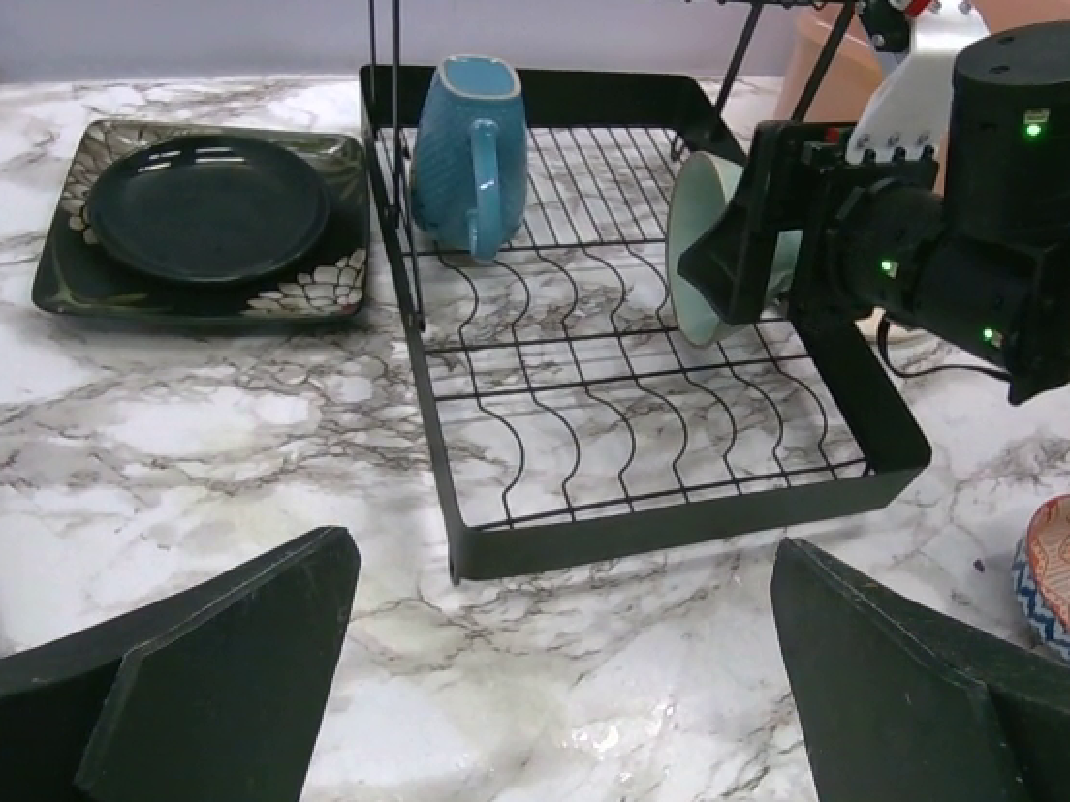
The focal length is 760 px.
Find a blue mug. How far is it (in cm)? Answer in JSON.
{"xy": [470, 157], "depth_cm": 47.2}
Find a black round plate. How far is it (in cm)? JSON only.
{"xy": [212, 210], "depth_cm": 51.2}
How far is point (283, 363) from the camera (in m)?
0.480
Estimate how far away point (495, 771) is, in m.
0.367
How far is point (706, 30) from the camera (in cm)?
76.3
